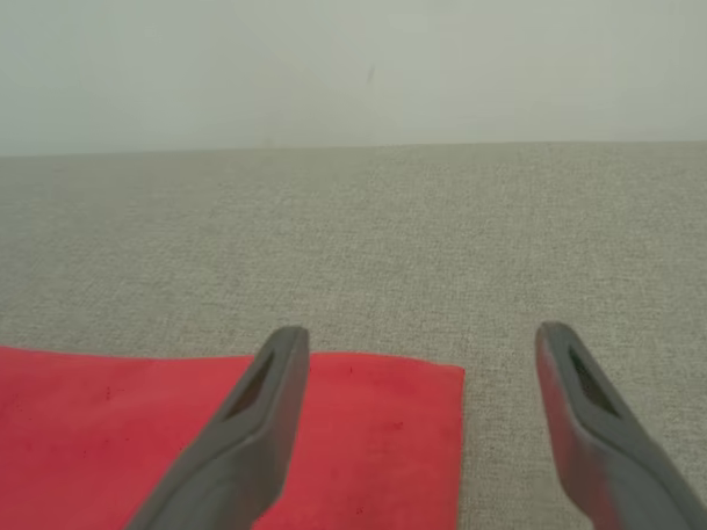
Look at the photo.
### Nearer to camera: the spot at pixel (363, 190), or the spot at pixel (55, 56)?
The spot at pixel (363, 190).

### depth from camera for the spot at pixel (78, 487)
184 millimeters.

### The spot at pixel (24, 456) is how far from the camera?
197 millimeters.

